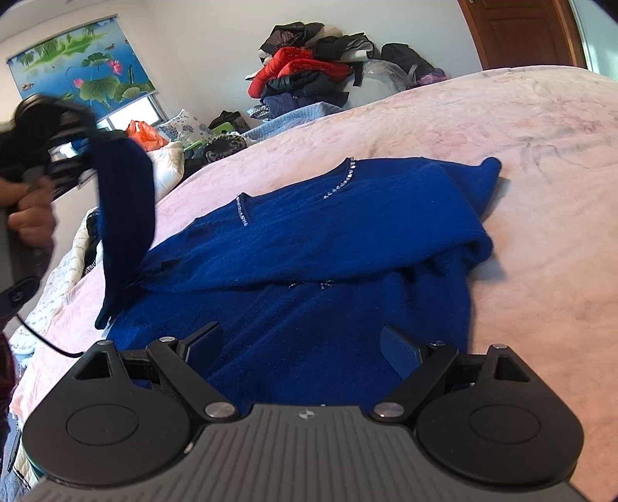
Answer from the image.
Between the raised sleeve at pixel (126, 216) and the surface at (326, 85), the object deeper in the scene is the surface at (326, 85).
The distance of the surface at (549, 172) from the surface at (527, 184) is about 0.03 metres.
Measured from the camera, the surface at (549, 172) is 0.18 metres away.
The real-world distance between the blue sweater at pixel (328, 247) and the raised sleeve at pixel (126, 216) is approximately 0.22 metres.
Given the surface at (308, 351) and the blue sweater at pixel (328, 247), the farther one from the lens is the blue sweater at pixel (328, 247).
